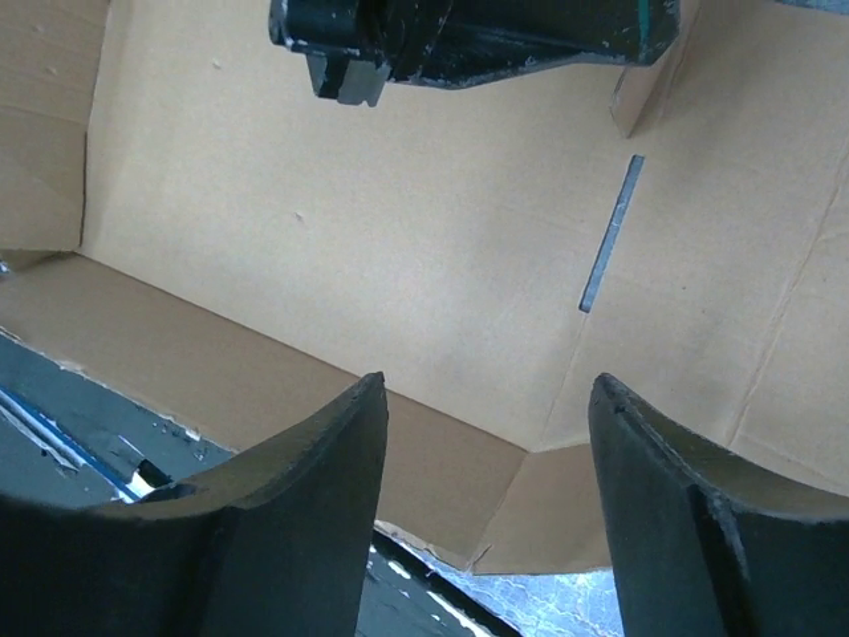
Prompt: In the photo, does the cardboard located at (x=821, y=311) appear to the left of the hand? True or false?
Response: false

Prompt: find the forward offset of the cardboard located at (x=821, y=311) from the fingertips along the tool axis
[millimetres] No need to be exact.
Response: 44 mm

